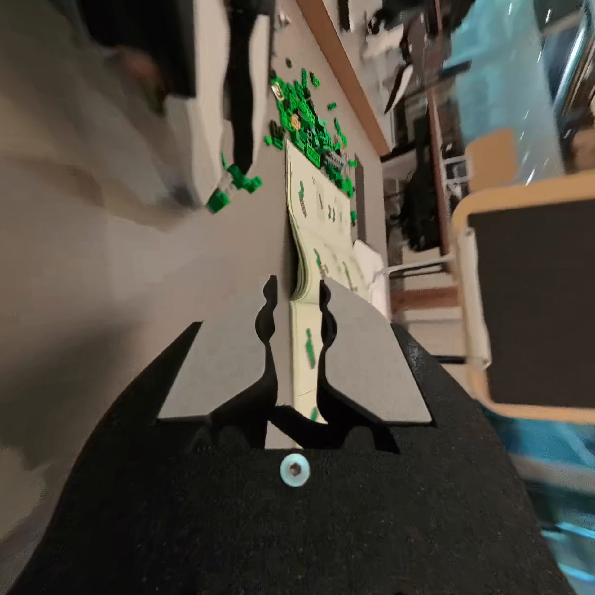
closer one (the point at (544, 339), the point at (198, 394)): The point at (198, 394).
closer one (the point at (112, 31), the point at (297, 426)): The point at (112, 31).
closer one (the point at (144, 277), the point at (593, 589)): The point at (144, 277).
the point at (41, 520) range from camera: 10.9 cm.
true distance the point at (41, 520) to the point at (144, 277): 12.0 cm.
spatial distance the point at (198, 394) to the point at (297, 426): 14.9 cm.
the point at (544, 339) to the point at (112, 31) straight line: 50.4 cm.
